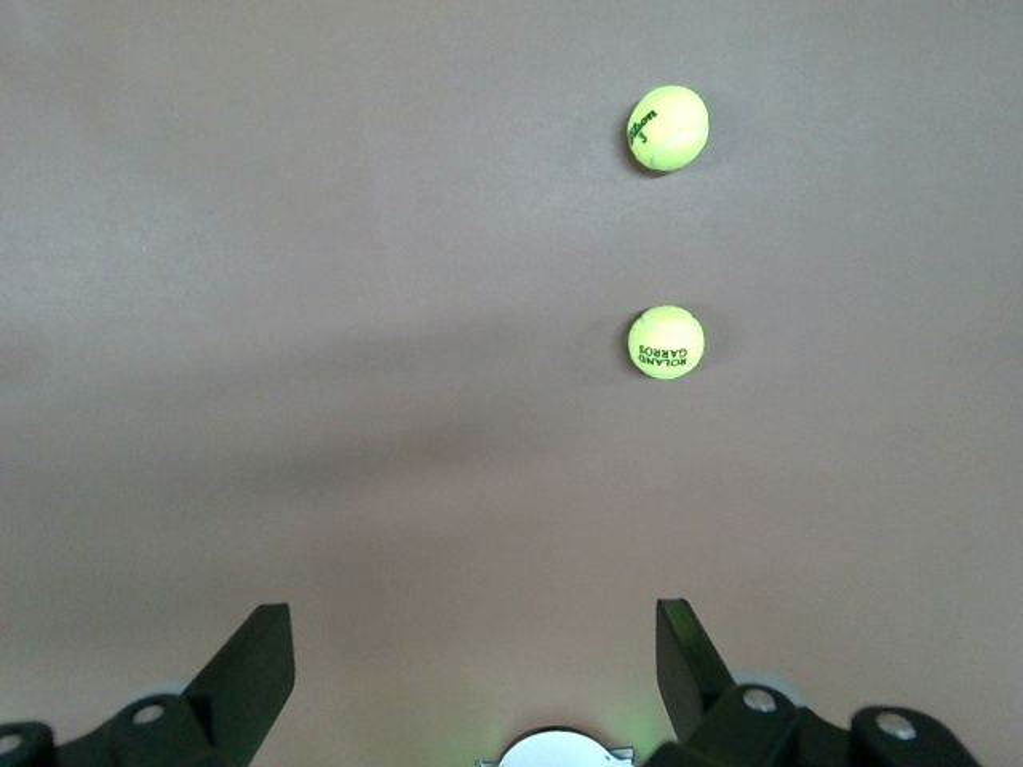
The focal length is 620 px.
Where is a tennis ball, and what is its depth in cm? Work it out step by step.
Location: (665, 131)
Edge pixels: (667, 87), (667, 171)
Size in the image = 171 - 87 = 84 px
Actual size ≈ 6.7 cm
Depth = focal length * actual size / size in the image = 620 * 6.7 / 84 = 49.5 cm
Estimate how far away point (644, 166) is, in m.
0.573
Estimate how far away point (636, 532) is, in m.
0.662
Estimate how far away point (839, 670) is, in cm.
69.8
